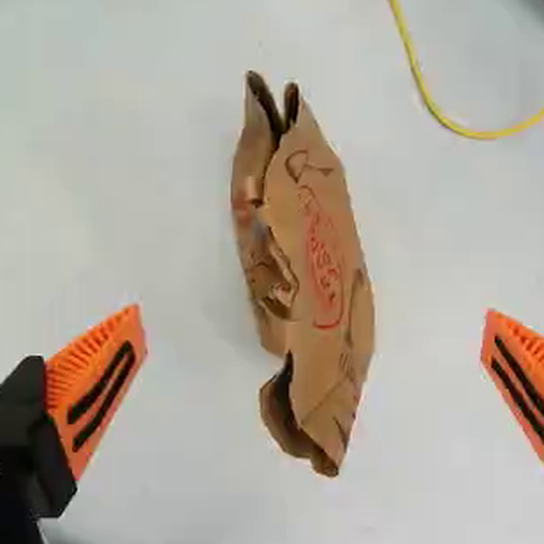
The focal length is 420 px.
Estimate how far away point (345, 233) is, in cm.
63.9
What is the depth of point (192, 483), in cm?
66.8
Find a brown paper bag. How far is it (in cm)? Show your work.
Position in the image: (294, 226)
Edges: (282, 113), (334, 473)
Size in the image = √((334 - 282)² + (473 - 113)²) = 364 px
Actual size ≈ 32.9 cm
Distance = focal length · actual size / size in the image = 420 · 32.9 / 364 = 38.0 cm
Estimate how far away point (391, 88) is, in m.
0.736
